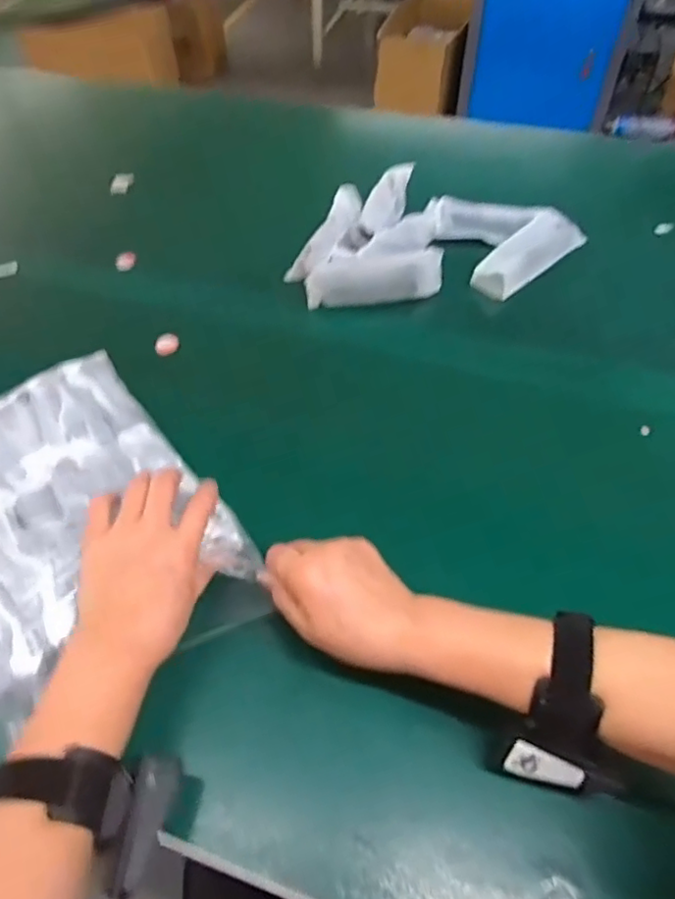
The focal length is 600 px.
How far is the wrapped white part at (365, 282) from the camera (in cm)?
67.9
